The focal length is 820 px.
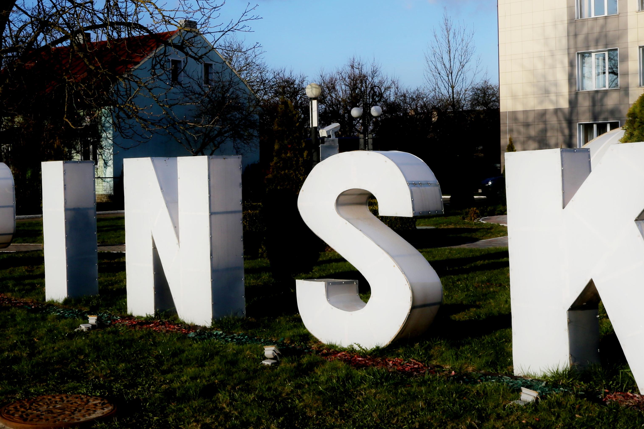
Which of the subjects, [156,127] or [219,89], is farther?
[219,89]

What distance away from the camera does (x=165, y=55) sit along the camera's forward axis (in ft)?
50.4

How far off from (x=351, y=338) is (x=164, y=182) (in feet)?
9.98

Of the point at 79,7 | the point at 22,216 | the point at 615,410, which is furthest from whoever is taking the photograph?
the point at 22,216

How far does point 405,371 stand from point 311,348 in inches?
47.2

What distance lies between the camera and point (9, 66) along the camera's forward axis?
48.2 feet

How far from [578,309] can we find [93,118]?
36.2 feet

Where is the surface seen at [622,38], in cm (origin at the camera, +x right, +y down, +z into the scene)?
(1106, -651, 3092)

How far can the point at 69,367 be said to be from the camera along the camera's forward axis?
701 cm

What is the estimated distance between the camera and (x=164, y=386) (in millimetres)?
6311

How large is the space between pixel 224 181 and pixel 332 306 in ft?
6.72

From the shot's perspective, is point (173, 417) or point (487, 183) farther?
point (487, 183)

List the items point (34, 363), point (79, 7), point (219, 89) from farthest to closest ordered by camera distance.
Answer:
1. point (219, 89)
2. point (79, 7)
3. point (34, 363)

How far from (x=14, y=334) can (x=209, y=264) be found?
7.09ft

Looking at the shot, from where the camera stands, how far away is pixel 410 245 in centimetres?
759

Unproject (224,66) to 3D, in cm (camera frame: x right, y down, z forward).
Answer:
(-528, -796, 4369)

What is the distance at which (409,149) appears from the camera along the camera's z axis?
4396 cm

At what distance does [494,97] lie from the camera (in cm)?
5761

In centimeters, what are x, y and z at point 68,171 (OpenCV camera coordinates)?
(-331, -56, 1050)

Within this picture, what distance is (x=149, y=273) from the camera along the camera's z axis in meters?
9.26

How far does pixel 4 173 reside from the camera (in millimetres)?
11577

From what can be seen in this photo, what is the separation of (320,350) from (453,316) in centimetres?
206

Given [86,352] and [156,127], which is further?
[156,127]
